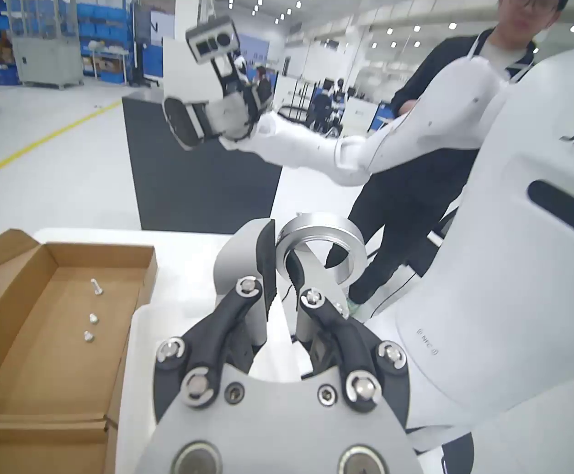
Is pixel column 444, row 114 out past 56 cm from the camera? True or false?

False.

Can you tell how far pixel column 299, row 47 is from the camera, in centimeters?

Depth: 598.4 cm.

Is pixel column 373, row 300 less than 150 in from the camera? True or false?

True.

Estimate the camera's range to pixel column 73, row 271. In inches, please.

About 17.0 in.

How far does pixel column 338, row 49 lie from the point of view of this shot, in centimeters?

That's 580.6 cm.

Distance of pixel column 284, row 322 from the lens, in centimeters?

It's roughly 47.7 cm from the lens.

